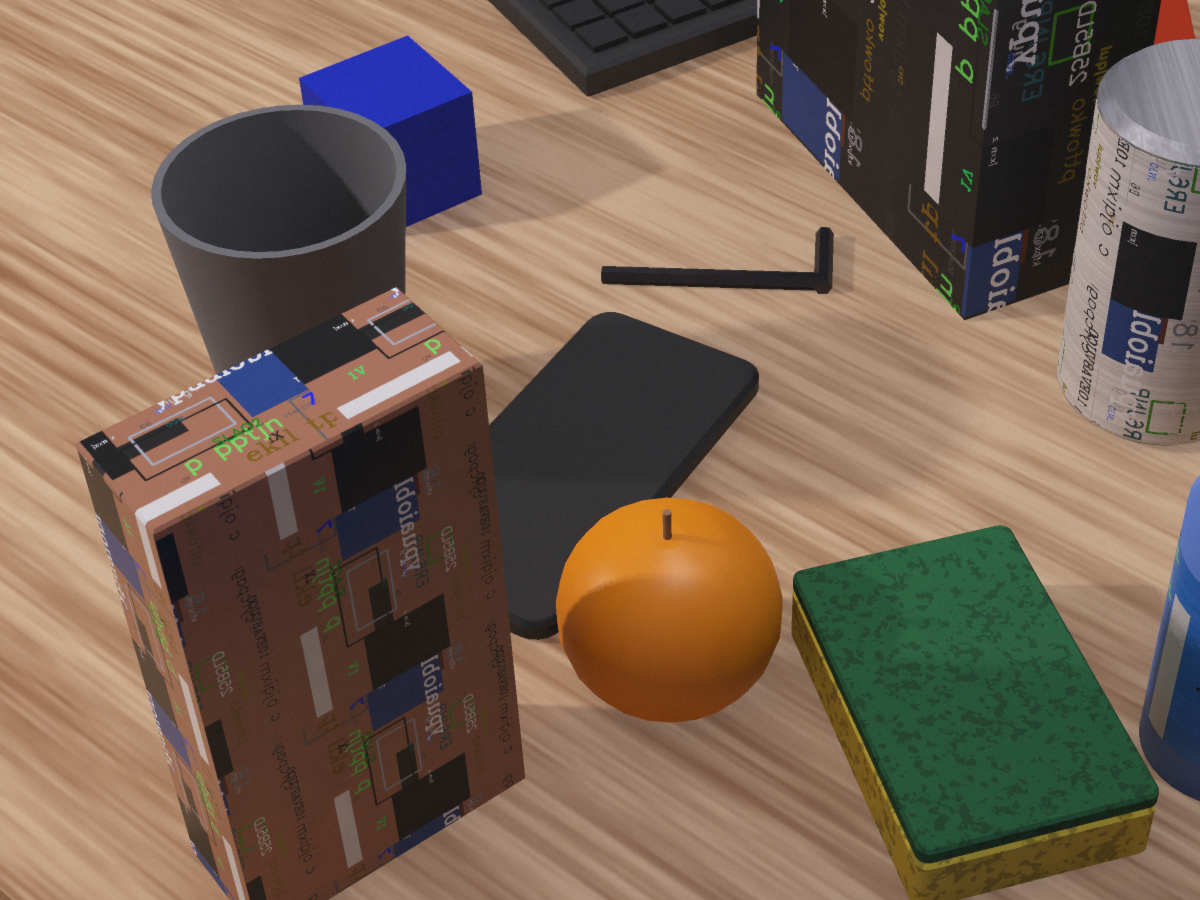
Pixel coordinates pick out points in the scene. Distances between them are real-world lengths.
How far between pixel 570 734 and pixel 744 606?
0.07 m

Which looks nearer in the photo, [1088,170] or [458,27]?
[1088,170]

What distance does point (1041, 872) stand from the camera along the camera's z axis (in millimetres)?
592

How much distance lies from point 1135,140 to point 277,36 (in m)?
0.42

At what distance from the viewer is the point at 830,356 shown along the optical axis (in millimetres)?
757

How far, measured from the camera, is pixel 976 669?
2.017ft

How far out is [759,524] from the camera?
2.292ft

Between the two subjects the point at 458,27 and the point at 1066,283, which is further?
the point at 458,27

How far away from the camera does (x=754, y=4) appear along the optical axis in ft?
2.94

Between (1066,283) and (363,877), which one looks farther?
(1066,283)

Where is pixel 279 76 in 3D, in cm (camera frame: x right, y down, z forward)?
(-13.4, -15.6, 89.7)

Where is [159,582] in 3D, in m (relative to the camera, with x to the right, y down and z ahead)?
(-0.102, 0.031, 0.494)

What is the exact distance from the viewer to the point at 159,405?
50.8 cm

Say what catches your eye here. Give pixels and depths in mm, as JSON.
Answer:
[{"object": "box", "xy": [318, 598], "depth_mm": 525}, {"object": "sponge", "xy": [969, 716], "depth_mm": 603}]

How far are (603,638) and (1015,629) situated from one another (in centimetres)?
12.2

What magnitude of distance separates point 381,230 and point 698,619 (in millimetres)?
156

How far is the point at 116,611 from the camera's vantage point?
68.2cm

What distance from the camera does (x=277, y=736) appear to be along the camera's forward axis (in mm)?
545
